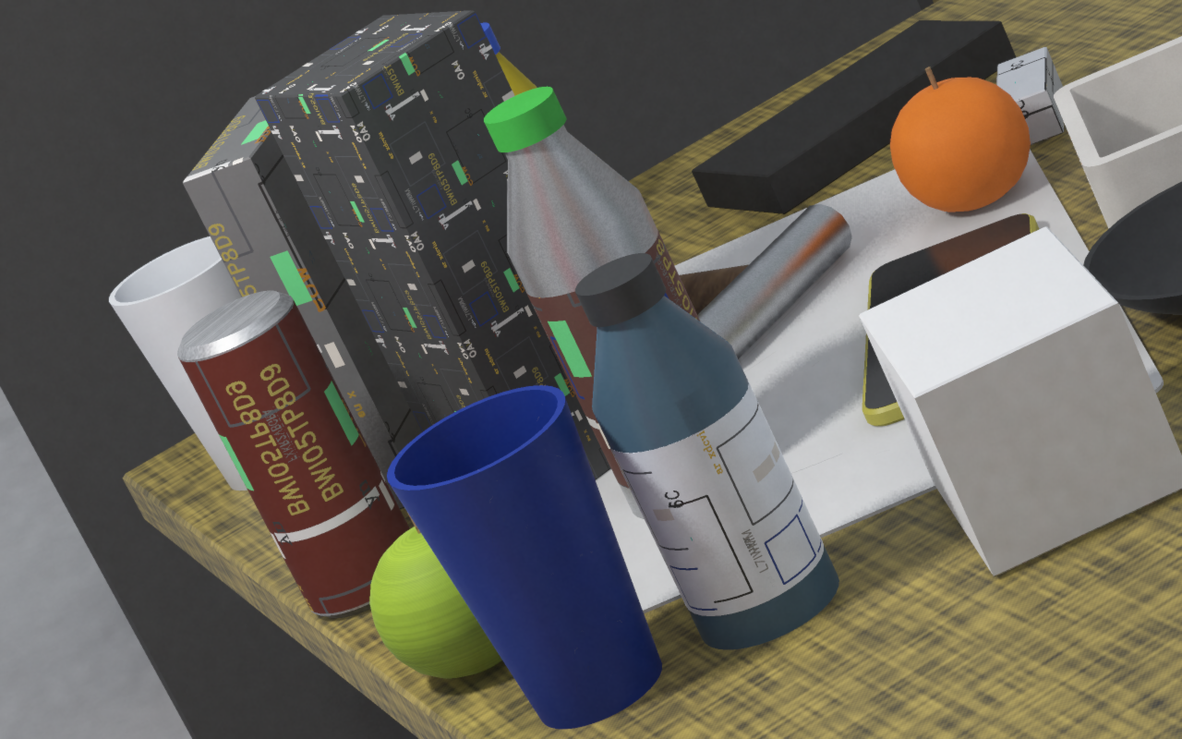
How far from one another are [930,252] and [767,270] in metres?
0.074

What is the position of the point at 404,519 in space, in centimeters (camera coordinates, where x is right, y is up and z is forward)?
(-7.9, -6.4, 146.6)

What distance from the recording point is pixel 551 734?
1269mm

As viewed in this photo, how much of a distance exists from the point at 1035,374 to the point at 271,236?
1.367 ft

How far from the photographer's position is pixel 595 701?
1.258 m

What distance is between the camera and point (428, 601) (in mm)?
1314

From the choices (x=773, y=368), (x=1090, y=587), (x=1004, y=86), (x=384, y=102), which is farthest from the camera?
(x=1004, y=86)

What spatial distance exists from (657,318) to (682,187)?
21.85 inches

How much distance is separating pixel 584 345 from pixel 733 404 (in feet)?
0.478

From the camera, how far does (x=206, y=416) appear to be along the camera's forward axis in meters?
1.634

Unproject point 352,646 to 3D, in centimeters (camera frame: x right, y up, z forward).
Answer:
(-9.8, -11.4, 142.5)

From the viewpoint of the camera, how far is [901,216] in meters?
1.599

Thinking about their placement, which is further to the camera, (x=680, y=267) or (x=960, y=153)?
(x=680, y=267)

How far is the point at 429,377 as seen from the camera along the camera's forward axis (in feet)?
4.823

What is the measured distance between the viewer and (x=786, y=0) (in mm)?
2046

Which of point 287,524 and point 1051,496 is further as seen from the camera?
point 287,524

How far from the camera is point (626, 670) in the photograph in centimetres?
125.9
